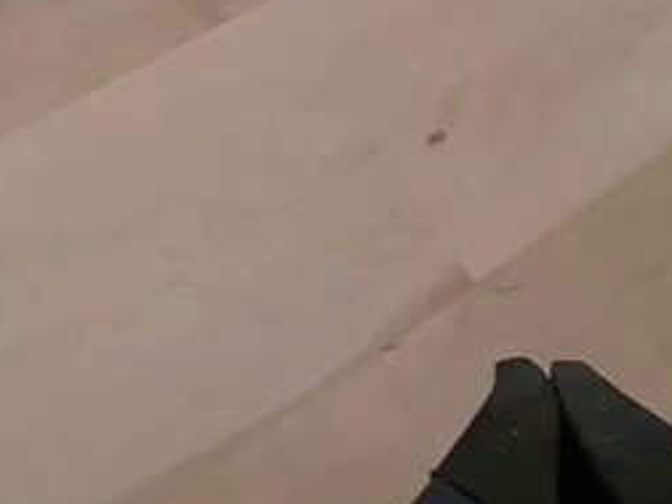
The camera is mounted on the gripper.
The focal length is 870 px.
Where along the depth axis is the surface at 121,46, counting from the camera (inches)? Digits only. 8.9
How much is the distance from the surface at 121,46 to the surface at 198,6 (inches)? Digits only. 0.9
What's the distance from my viewpoint to the surface at 313,270 (inches)? Digits only. 8.5
In three-dimensional space, how far apart are the surface at 657,84 and the surface at 396,417 (inches)? Digits only. 4.8
Could you estimate how far the surface at 542,9 is from the camera (inches)? Digits only. 9.5
How far does the camera sit from the surface at 198,6 (inches)? Digits only. 9.1
Quick check: how far is the surface at 564,161 from the surface at 542,9 (inches)? Digits only. 1.8
